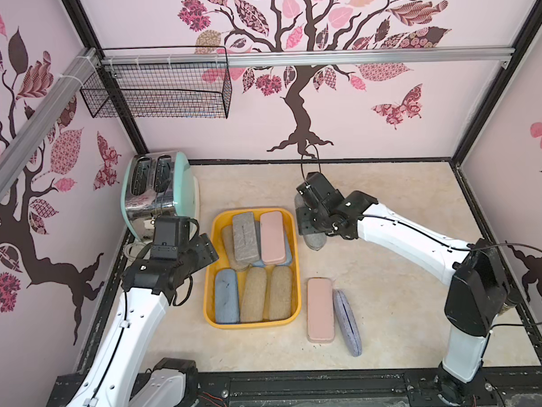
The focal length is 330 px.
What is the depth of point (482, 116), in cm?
109.6
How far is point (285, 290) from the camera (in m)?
0.88
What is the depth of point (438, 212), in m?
1.09
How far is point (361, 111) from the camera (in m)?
1.14
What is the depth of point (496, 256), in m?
0.49
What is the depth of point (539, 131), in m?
0.88
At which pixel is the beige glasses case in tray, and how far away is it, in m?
(279, 294), 0.868 m
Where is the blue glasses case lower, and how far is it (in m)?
(258, 263), 0.927 m
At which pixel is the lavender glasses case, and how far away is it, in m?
(345, 315), 0.812 m
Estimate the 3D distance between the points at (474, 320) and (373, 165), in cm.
80.6
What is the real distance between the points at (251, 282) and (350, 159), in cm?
63.6
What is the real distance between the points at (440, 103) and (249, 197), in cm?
73.3
